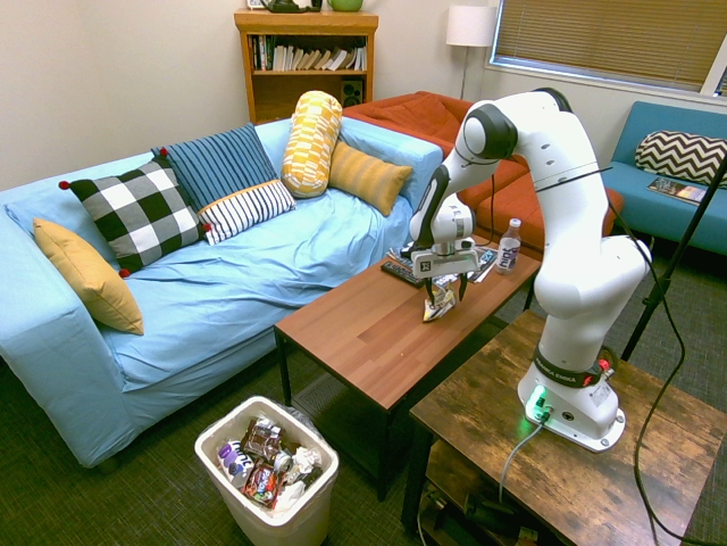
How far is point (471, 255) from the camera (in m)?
1.34
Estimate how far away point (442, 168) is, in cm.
106.1
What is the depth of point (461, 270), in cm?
135.8
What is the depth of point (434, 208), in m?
1.11
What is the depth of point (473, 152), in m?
0.99
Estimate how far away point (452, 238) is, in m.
1.21
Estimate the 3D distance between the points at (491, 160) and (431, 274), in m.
0.45
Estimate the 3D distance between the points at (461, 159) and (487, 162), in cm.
5.8
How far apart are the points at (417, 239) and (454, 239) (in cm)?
10.4
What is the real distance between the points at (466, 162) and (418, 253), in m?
0.39
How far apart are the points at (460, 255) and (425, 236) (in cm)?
21.5
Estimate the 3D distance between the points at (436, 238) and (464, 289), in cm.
27.2
